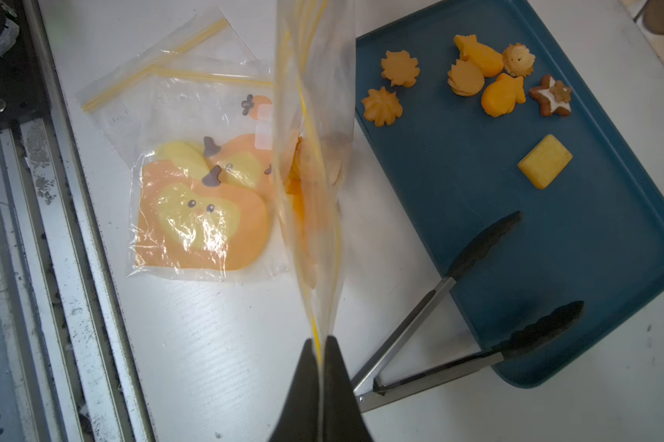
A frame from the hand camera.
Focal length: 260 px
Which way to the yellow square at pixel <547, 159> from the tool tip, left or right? Right
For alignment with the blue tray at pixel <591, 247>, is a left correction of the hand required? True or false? False
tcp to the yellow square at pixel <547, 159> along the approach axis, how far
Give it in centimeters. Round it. 22 cm
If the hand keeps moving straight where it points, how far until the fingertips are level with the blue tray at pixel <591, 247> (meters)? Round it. 0.17 m
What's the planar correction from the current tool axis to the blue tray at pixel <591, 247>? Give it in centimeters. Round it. 30 cm to the right; 7 cm down
